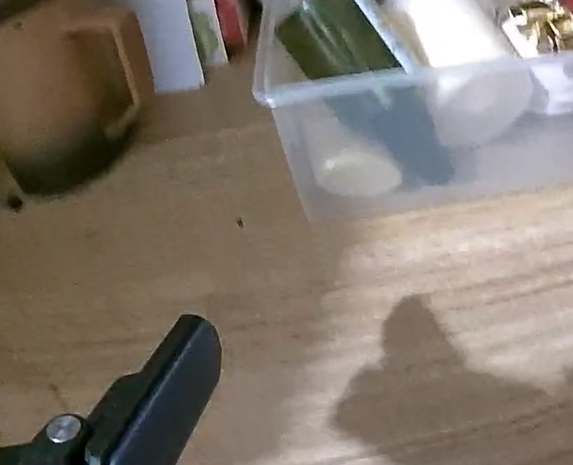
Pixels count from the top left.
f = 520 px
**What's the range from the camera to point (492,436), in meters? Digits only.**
0.154

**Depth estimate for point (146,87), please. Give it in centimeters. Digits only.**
24.6

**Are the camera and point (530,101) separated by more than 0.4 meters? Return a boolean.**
false

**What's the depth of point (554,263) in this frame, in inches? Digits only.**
7.5

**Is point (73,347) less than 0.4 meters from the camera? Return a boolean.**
true

